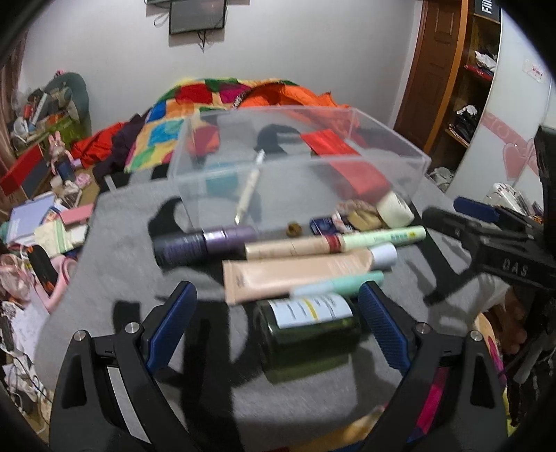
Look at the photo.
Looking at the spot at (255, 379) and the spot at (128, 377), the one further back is the spot at (255, 379).
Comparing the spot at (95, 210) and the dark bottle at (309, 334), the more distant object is the spot at (95, 210).
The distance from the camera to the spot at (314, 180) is 170 millimeters.
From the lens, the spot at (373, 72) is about 1586 millimeters away.
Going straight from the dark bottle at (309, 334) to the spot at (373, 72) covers 2373 millimeters.
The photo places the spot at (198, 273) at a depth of 157 millimeters.
